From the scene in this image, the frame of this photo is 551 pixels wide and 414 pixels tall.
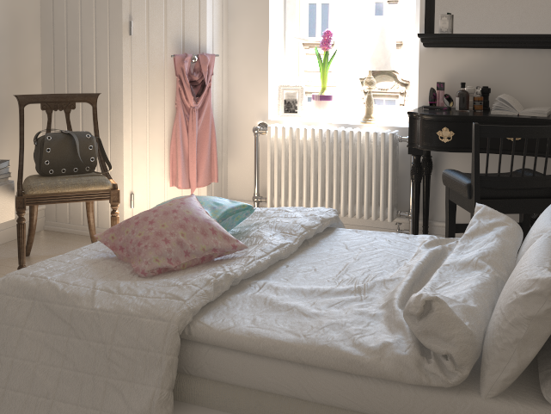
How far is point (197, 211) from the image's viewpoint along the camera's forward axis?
2505 millimetres

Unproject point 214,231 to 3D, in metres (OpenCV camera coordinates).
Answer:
(-0.20, 0.07, 2.46)

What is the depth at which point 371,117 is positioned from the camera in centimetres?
458

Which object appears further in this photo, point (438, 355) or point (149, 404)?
point (149, 404)

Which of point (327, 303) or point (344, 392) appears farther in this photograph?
point (327, 303)

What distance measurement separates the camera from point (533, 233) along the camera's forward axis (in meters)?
2.40

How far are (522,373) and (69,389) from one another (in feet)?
3.79

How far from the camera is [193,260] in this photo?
2417mm

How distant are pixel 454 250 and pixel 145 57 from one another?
8.32ft

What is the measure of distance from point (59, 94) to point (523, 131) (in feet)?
8.24

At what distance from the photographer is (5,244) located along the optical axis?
4.49 m

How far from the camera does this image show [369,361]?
73.0 inches

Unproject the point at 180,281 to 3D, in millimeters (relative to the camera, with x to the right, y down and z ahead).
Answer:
(-272, 207, 2210)

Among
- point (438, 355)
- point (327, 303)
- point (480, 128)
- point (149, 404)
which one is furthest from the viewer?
point (480, 128)

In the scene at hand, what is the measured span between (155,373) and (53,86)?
10.0 ft

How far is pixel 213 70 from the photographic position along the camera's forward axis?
4650 mm

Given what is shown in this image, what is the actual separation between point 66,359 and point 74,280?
0.25 m

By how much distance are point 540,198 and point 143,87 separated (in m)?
2.31

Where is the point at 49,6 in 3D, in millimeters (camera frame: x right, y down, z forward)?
(-1388, -1218, 4503)

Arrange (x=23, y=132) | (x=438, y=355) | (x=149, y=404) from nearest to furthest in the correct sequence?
(x=438, y=355), (x=149, y=404), (x=23, y=132)

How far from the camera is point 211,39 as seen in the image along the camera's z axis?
181 inches

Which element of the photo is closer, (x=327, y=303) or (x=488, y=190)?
(x=327, y=303)

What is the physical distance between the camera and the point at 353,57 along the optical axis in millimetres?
4417
